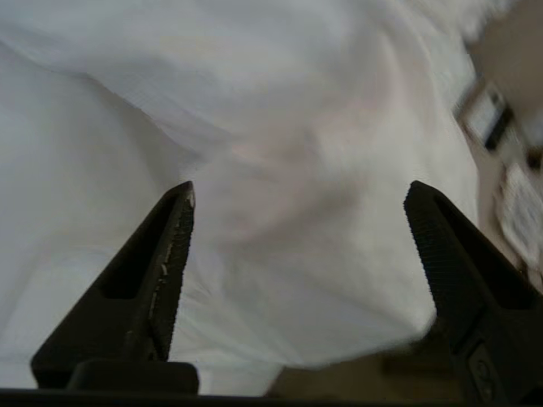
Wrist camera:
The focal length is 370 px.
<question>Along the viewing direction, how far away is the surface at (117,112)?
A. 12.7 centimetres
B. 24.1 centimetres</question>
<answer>B.</answer>
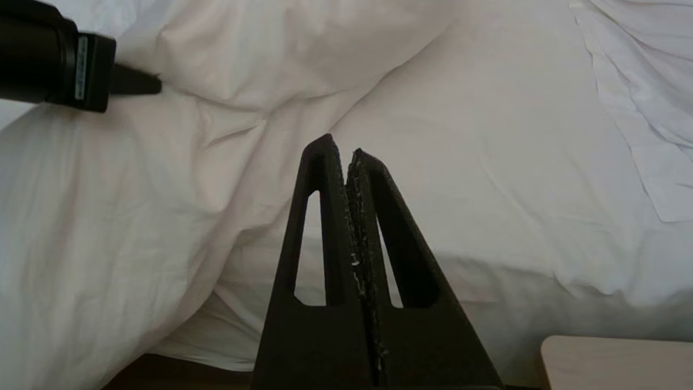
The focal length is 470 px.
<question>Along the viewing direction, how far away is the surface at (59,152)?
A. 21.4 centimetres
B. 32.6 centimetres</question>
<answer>B.</answer>
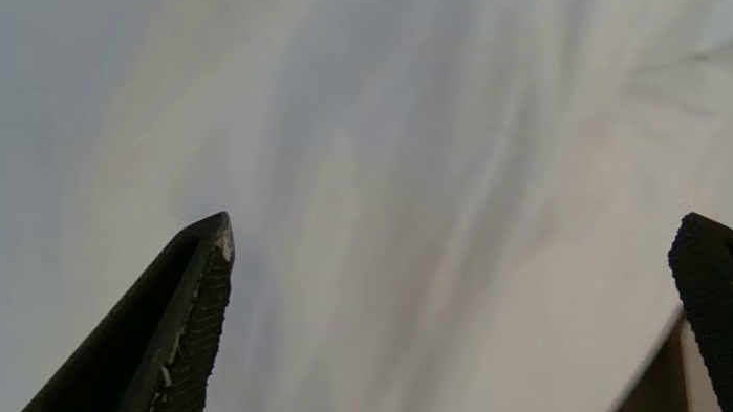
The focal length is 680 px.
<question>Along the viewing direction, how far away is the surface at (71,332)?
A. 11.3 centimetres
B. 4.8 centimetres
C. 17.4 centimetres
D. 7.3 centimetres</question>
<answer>C.</answer>
